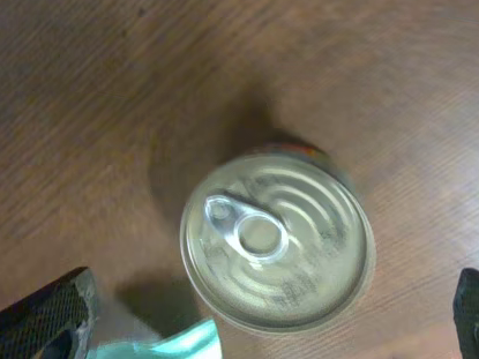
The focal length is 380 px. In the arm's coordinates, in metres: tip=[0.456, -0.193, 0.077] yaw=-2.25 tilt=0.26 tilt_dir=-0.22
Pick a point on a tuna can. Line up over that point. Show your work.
Tuna can: pixel (279, 254)
Going straight down, the gripper lands at: (294, 216)
Error right in the image ~ -0.005 m
Error up in the image ~ -0.016 m
Image right, in the arm's axes = (cos(yaw), sin(yaw)) = (cos(-2.25), sin(-2.25)) = (-0.628, -0.778)
Image up, in the arm's axes = (-sin(yaw), cos(yaw)) = (0.778, -0.628)
Move = error right * image right + error up * image up = -0.005 * (-0.628, -0.778) + (-0.016) * (0.778, -0.628) = (-0.009, 0.014) m
Target = tip + move = (0.456, -0.193) + (-0.009, 0.014) = (0.447, -0.179) m
Distance to move = sqrt((-0.009)**2 + 0.014**2) = 0.017 m
Already lined up (within 0.02 m)? 0.017 < 0.02, so yes
